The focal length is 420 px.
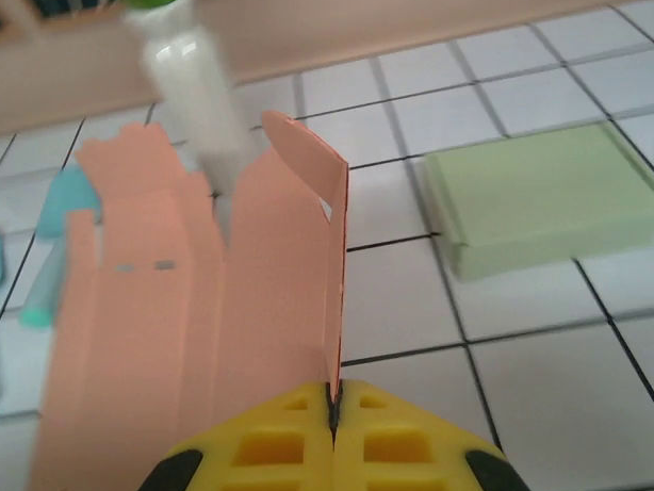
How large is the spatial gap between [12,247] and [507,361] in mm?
486

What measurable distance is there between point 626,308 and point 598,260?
42 mm

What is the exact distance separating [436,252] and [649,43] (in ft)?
1.214

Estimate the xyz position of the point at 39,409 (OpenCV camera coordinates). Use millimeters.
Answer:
(-219, 125, 317)

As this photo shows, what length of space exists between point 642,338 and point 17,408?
46.0cm

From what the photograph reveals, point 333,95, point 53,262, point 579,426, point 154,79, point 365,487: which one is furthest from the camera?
point 333,95

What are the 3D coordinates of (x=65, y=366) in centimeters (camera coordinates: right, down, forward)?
(-20.5, 9.5, 32.7)

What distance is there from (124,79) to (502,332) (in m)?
0.557

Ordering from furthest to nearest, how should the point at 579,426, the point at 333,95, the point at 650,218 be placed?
the point at 333,95 > the point at 650,218 > the point at 579,426

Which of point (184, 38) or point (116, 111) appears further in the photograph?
point (116, 111)

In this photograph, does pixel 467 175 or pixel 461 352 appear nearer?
pixel 461 352

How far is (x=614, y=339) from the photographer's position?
11.02 inches

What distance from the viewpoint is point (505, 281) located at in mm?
320

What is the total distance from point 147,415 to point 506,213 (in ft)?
0.961

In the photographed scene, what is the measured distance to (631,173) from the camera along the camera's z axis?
1.017ft

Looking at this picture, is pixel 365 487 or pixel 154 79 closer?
pixel 365 487

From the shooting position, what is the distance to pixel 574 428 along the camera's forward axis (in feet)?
0.828

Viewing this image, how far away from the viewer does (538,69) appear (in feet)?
1.542

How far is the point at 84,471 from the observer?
0.283 meters

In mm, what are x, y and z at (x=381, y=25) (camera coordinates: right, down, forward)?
(71, -286, 546)

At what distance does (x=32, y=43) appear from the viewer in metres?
0.526

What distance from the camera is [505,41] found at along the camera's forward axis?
1.684 ft

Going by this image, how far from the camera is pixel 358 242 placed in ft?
1.202
